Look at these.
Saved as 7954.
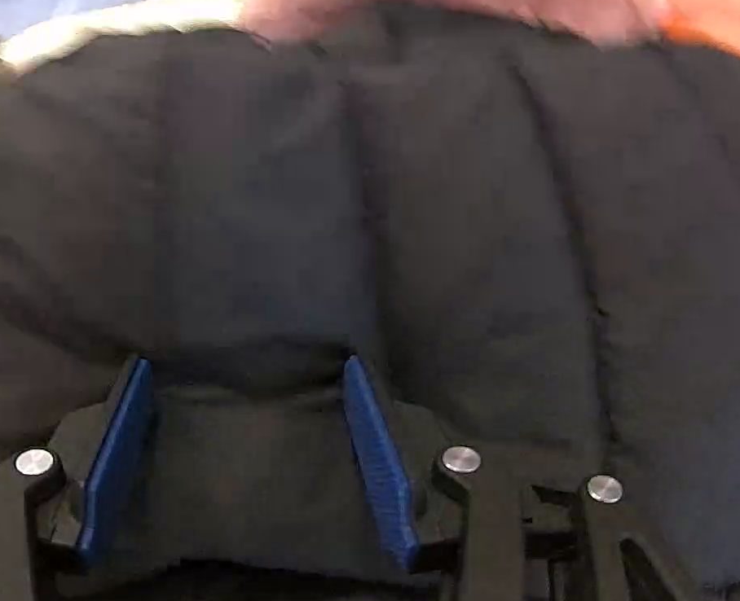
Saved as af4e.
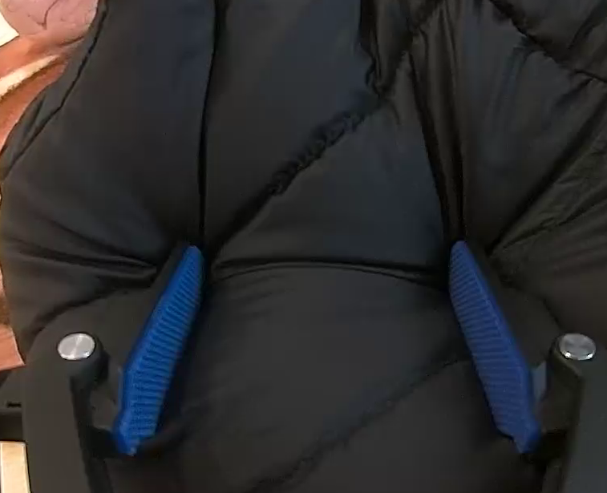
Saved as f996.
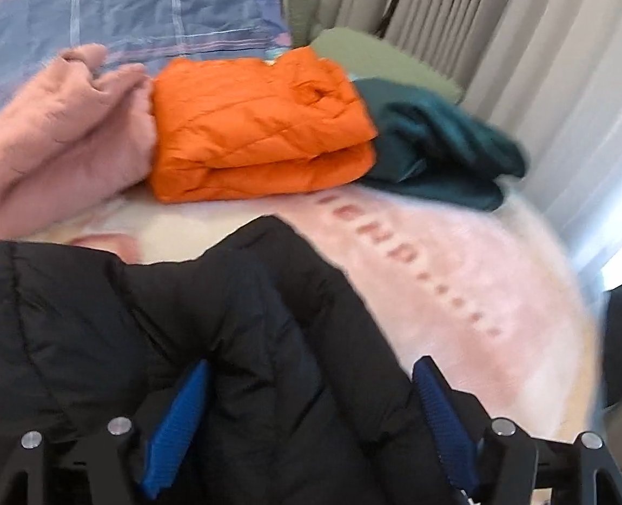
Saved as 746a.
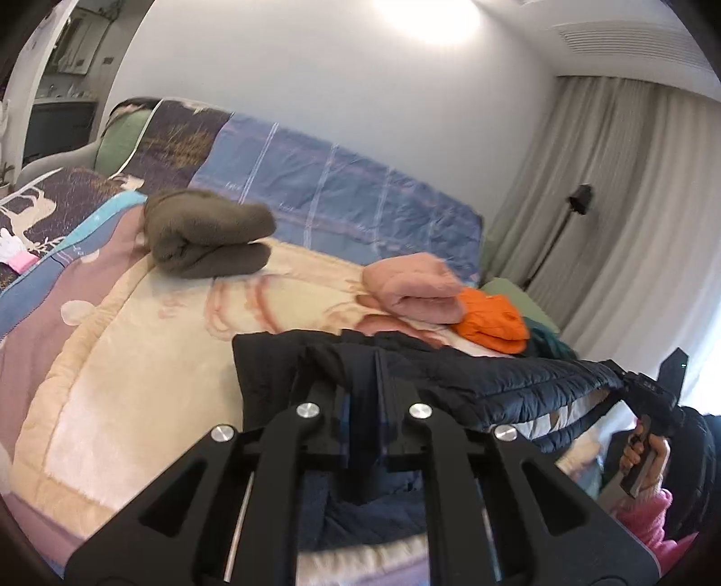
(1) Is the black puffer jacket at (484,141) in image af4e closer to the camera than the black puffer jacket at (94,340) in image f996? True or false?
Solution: False.
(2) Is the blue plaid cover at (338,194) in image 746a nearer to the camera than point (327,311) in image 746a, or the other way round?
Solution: Point (327,311) in image 746a.
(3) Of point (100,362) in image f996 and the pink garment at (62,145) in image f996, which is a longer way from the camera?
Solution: The pink garment at (62,145) in image f996.
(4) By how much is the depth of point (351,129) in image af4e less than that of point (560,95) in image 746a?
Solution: 115.6cm.
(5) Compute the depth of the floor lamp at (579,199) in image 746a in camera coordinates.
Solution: 102.4cm.
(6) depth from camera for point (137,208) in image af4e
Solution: 11.4cm.
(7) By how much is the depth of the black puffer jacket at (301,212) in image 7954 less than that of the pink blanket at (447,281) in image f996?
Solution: 16.1cm.
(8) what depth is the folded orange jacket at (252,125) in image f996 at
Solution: 28.1cm.
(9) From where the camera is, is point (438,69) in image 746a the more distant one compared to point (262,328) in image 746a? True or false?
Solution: True.
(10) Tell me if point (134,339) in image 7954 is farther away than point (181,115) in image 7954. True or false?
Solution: False.
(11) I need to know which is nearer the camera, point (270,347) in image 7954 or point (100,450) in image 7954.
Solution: Point (100,450) in image 7954.
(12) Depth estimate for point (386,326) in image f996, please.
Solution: 25.0cm.
